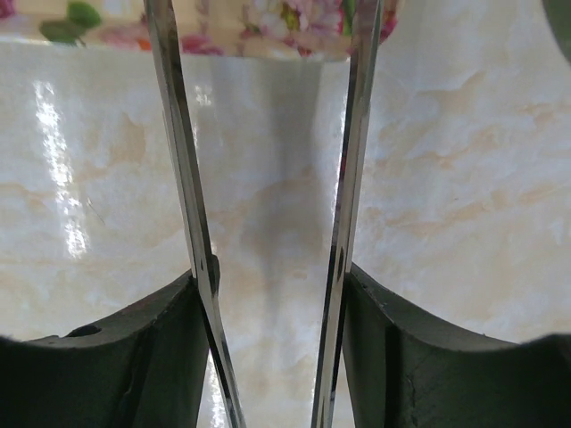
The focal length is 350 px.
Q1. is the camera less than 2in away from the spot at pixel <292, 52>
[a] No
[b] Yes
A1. [a]

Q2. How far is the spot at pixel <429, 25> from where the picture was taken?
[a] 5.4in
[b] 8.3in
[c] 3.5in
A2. [a]

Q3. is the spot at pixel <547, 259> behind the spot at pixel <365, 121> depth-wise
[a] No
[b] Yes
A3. [b]

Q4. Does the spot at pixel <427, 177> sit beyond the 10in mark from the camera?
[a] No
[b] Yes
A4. [a]

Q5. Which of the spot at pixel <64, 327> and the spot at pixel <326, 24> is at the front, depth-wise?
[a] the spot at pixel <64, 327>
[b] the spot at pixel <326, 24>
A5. [b]

